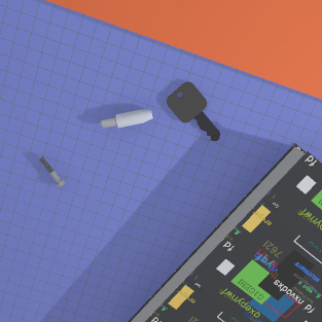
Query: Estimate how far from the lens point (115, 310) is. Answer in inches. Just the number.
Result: 13.8
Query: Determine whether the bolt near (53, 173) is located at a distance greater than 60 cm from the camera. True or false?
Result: false
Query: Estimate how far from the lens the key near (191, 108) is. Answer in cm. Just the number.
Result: 31.0
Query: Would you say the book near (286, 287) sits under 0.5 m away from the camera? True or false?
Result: true
